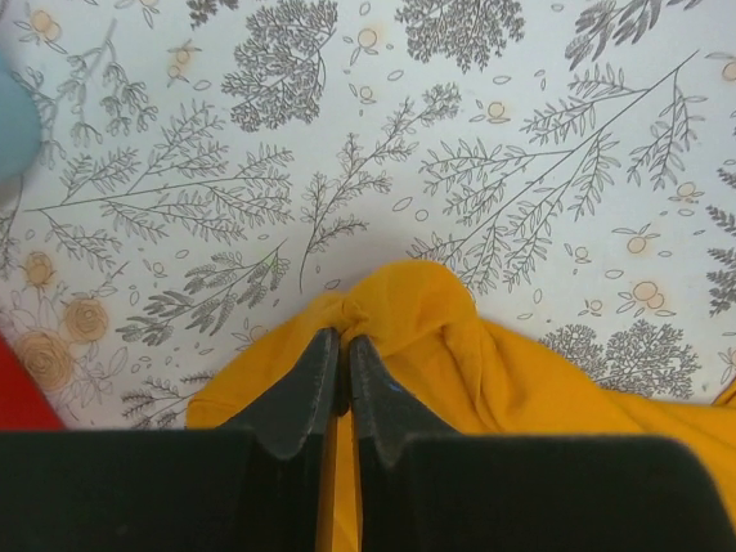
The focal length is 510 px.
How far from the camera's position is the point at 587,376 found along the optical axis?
26.7 centimetres

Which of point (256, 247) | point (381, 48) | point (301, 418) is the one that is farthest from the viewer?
point (256, 247)

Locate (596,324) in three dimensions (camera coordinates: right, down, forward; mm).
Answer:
(117, 25, 262)

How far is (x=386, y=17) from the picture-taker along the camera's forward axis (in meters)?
0.246

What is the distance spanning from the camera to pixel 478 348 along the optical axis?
0.251 metres

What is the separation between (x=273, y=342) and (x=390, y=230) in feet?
0.281

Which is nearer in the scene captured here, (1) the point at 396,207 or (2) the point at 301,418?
(2) the point at 301,418

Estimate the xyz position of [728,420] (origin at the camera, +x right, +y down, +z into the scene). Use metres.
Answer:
(0.180, 0.072, 0.254)

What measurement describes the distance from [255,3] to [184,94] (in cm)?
5.8

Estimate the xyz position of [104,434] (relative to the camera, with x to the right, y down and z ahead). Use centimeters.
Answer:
(-1.8, 1.1, 3.3)

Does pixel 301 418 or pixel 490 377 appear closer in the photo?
pixel 301 418

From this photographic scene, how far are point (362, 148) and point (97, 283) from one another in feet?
0.551

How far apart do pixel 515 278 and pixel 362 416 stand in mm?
194

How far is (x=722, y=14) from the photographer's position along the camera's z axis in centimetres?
23.5

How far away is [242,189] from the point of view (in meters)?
0.265

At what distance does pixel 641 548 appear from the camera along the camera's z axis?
0.097 ft

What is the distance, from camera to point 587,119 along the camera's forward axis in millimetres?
247

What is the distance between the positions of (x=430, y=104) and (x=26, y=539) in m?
0.249

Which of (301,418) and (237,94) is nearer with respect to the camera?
(301,418)

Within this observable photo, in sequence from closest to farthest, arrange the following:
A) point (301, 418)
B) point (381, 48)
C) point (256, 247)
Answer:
point (301, 418) → point (381, 48) → point (256, 247)

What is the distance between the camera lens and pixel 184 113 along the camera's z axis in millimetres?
261

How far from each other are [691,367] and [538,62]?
172mm

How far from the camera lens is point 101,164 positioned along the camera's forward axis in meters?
0.269
